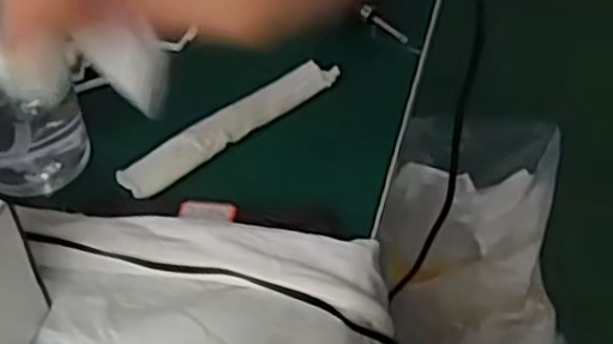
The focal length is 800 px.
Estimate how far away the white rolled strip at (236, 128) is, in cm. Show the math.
Opposite edges: (130, 193), (337, 65)
True size ≈ 13.7 cm
Apparent size = sqrt((337 - 130)^2 + (193 - 65)^2) = 243 px
Depth = focal length * true size / apparent size = 800 * 13.7 / 243 = 45.1 cm
